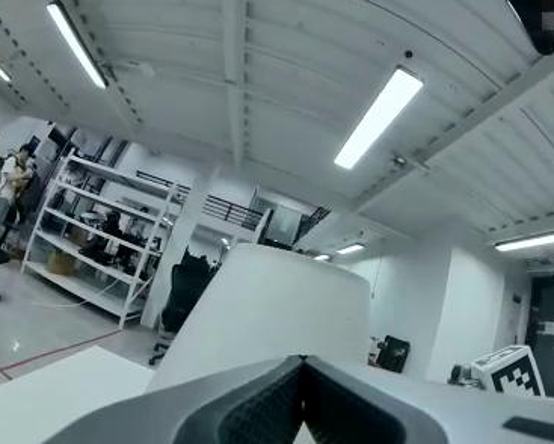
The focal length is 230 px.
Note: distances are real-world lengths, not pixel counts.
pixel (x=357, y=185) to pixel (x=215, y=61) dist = 7.9 ft.
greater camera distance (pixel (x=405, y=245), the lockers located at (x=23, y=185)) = Not visible.
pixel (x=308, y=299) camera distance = 0.5 ft.
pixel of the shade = (x=275, y=311)
